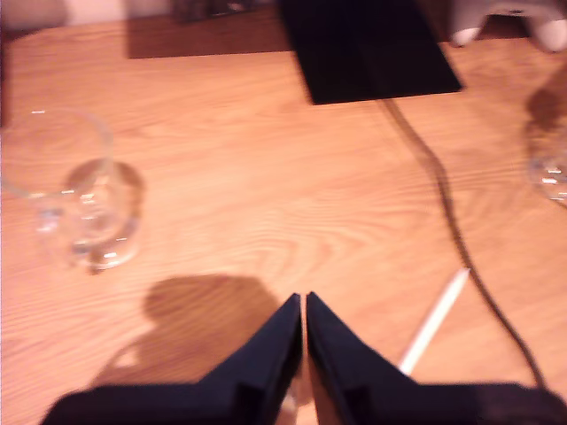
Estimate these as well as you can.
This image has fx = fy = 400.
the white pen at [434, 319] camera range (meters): 0.322
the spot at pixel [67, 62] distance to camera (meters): 0.406
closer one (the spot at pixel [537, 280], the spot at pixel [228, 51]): spot at pixel [537, 280]
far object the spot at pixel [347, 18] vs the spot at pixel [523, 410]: spot at pixel [347, 18]
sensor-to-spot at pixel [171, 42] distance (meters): 0.440
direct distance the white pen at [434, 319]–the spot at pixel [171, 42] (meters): 0.387
